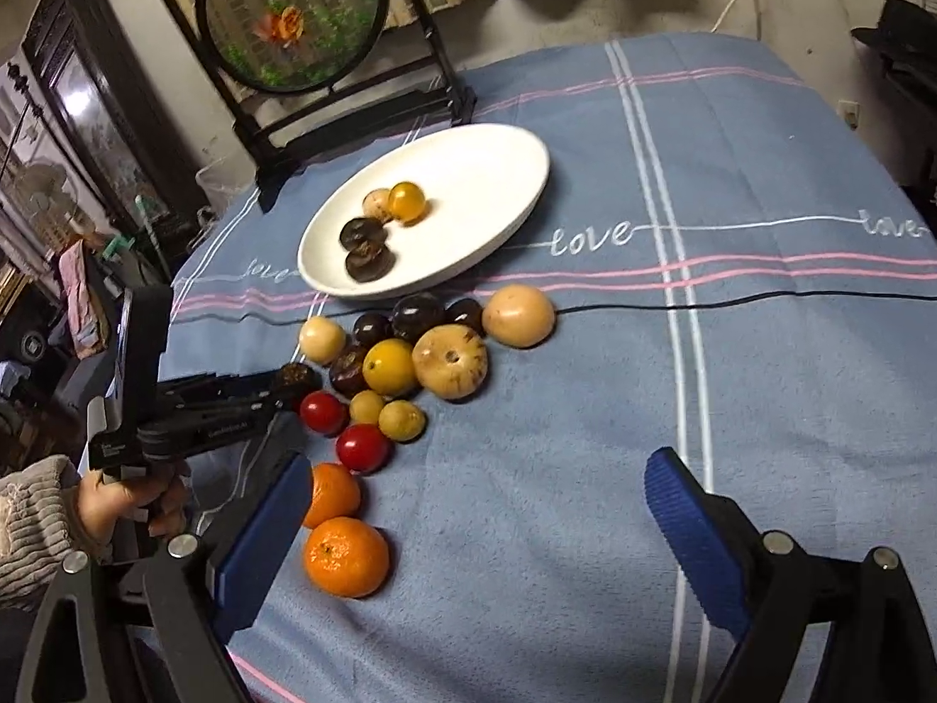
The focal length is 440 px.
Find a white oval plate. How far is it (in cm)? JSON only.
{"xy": [481, 176], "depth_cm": 42.4}
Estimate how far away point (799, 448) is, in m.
0.17
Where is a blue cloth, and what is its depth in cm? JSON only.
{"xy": [536, 643], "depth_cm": 16.7}
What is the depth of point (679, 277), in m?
0.27
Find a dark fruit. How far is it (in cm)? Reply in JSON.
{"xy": [418, 313], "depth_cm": 27.9}
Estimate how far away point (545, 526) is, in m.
0.20
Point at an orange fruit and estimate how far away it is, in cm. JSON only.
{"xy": [347, 553], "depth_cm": 19.5}
